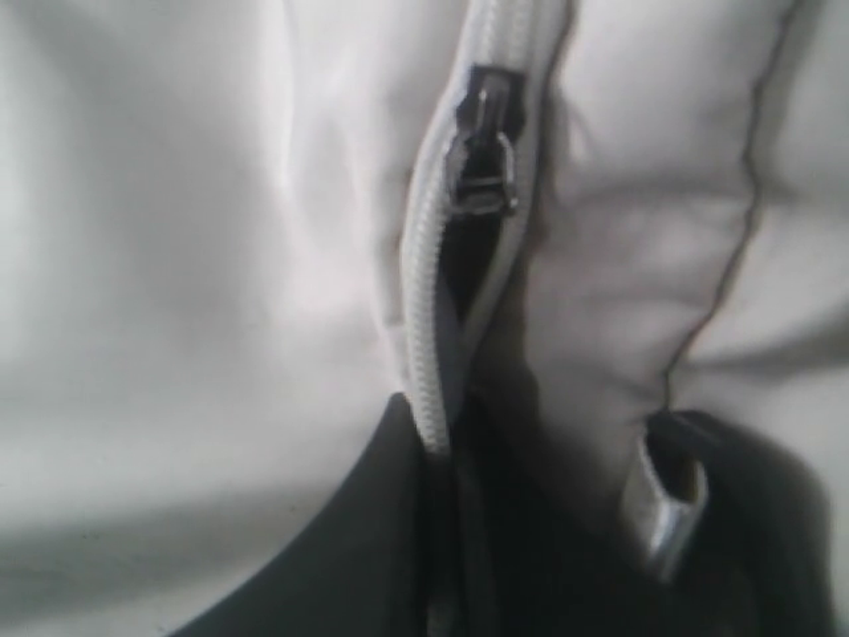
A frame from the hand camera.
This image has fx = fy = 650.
**the 3d offset from hand to the zipper slider at <491, 112> in hand frame
Give it in millimeters. Use signs: + is right and up and forward.**
+11, +62, +4

